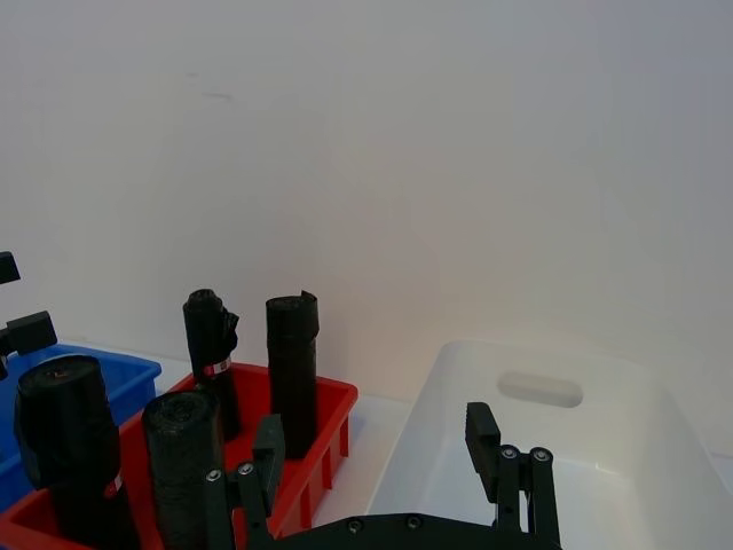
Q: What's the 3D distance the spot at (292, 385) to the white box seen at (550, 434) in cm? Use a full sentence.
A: In the real scene, the spot at (292, 385) and the white box seen at (550, 434) are separated by 25.9 centimeters, point to point.
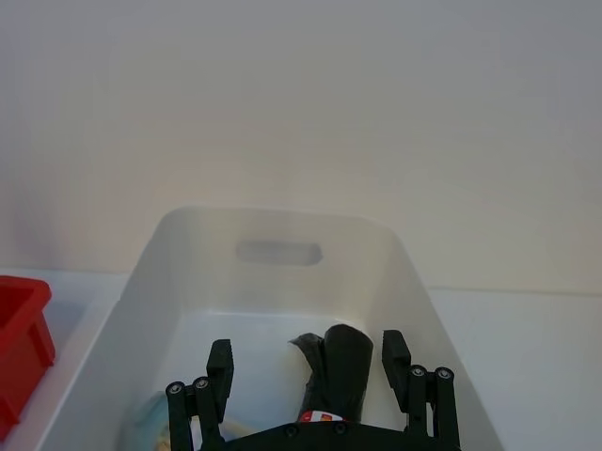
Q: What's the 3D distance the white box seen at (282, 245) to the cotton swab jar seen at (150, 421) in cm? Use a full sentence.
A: In the real scene, the white box seen at (282, 245) and the cotton swab jar seen at (150, 421) are separated by 16.3 centimeters, point to point.
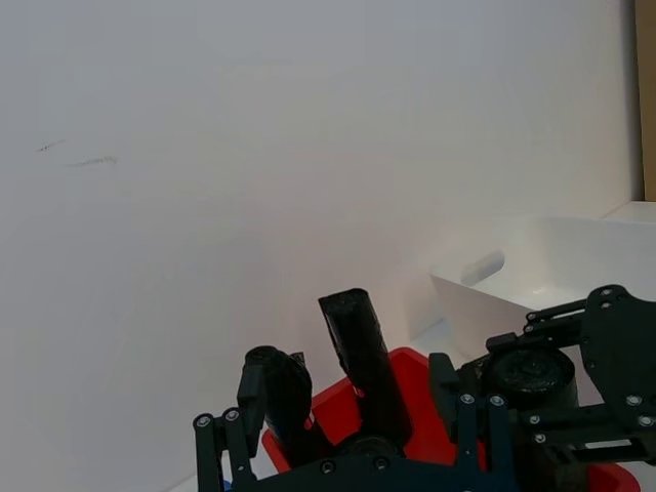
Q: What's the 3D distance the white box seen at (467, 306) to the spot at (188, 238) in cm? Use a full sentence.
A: In the real scene, the white box seen at (467, 306) and the spot at (188, 238) are separated by 30.7 centimeters, point to point.
